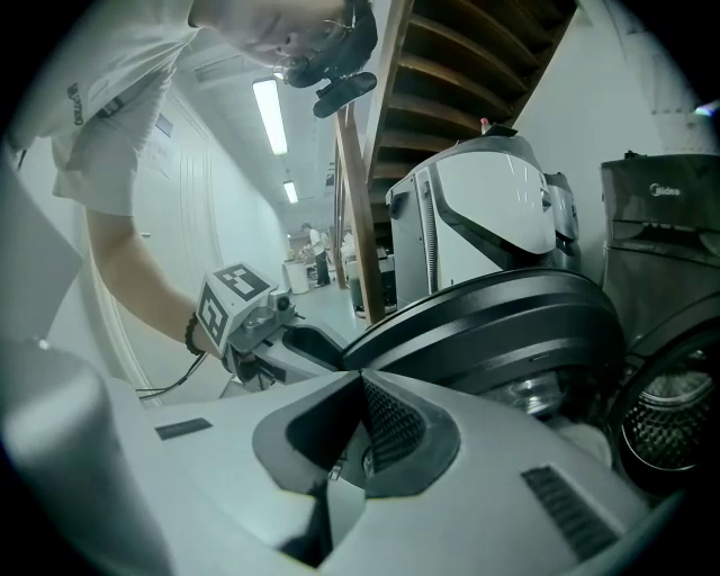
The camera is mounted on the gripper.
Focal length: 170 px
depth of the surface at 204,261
~100.3 centimetres
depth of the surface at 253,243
~205.2 centimetres
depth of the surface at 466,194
~43.8 centimetres
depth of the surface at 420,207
~61.4 centimetres
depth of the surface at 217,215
~120.3 centimetres
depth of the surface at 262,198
~255.6 centimetres
